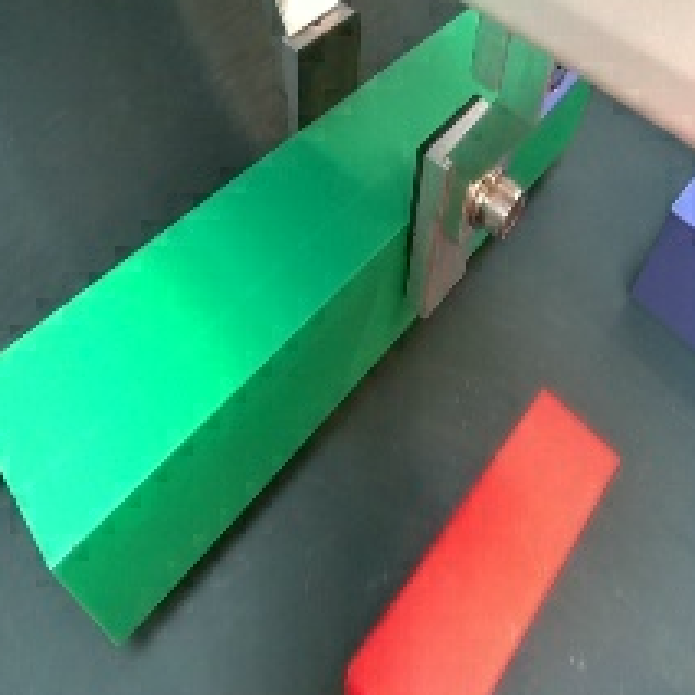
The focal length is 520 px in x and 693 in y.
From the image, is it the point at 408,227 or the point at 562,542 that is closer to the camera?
the point at 562,542

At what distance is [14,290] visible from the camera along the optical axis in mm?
131

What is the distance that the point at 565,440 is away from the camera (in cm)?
11.5

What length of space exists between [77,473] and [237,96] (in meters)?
0.10

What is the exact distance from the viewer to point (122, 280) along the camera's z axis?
0.402 ft

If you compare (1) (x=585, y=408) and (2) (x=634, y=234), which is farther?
(2) (x=634, y=234)

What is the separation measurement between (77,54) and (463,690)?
0.495ft

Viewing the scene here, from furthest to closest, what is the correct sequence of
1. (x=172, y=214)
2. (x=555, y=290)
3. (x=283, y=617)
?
(x=555, y=290)
(x=172, y=214)
(x=283, y=617)

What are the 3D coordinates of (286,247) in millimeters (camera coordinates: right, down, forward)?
(-16, -19, 131)

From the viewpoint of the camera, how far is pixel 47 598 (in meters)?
0.12

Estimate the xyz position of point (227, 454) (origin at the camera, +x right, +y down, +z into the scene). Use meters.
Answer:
(-0.028, 0.019, 0.121)

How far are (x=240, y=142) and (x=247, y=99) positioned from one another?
0.45 inches

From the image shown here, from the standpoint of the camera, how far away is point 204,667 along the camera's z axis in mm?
119

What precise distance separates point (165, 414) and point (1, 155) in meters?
0.07

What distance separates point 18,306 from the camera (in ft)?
0.43

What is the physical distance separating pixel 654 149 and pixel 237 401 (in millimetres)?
201

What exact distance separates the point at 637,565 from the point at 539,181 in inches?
4.57

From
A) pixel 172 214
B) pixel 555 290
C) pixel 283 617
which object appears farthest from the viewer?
pixel 555 290

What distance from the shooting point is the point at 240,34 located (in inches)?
6.54

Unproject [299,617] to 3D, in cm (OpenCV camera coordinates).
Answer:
(-1.1, 4.9, 12.5)

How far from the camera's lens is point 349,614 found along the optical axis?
125mm

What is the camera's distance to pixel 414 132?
158 millimetres

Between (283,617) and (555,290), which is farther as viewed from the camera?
(555,290)
